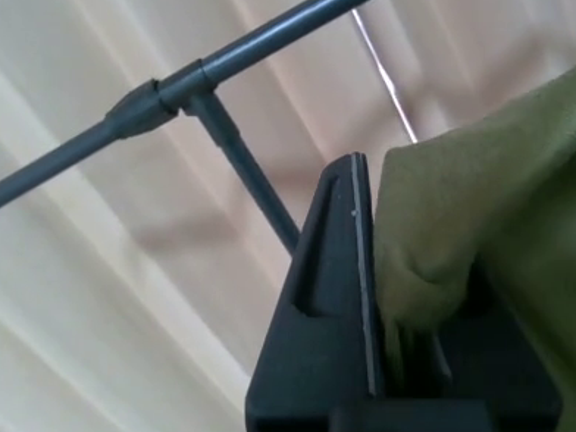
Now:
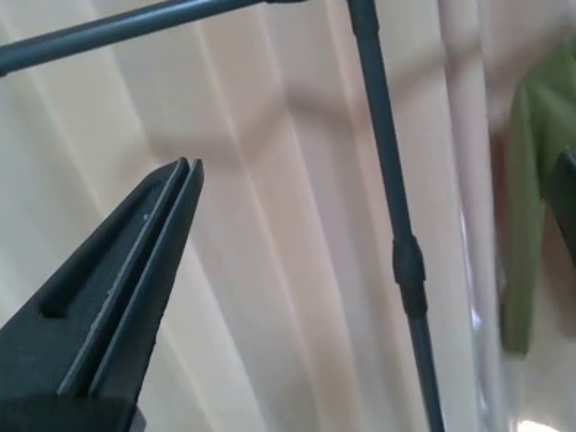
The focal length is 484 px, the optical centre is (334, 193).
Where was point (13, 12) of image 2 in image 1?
[7, 147]
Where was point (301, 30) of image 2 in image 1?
[254, 101]
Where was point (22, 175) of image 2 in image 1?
[52, 275]
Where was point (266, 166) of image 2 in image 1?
[259, 231]
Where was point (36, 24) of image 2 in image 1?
[25, 153]
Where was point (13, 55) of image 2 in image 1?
out of view
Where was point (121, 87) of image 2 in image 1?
[100, 193]
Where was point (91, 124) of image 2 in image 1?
[91, 225]
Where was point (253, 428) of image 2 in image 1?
out of view
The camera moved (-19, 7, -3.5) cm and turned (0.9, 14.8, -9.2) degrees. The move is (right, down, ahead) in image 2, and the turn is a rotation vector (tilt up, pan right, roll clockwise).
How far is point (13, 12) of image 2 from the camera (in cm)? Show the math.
Same point in image 1: (7, 147)
Lens distortion: small
Corrected for the turn = (7, 147) rotated by (-0.9, -14.8, 9.2) degrees = (-202, 68)
Parallax in x = -202 - 13 = -215 px
Pixels from centre = -202 - 334 = -536 px
Depth = (focal length × move right - pixels from centre × move ahead) / parallax = (484 × (-19) - (-536) × (-3.5)) / (-215) = (-9196 - 1876) / (-215) = -11072 / (-215) = 51.5 cm
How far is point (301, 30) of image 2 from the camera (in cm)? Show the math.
Same point in image 1: (254, 101)
Lens distortion: small
Corrected for the turn = (254, 101) rotated by (-0.9, -14.8, 9.2) degrees = (135, 79)
Parallax in x = 135 - 301 = -166 px
Pixels from centre = 135 - 334 = -199 px
Depth = (focal length × move right - pixels from centre × move ahead) / parallax = (484 × (-19) - (-199) × (-3.5)) / (-166) = (-9196 - 696.5) / (-166) = -9892.5 / (-166) = 59.6 cm
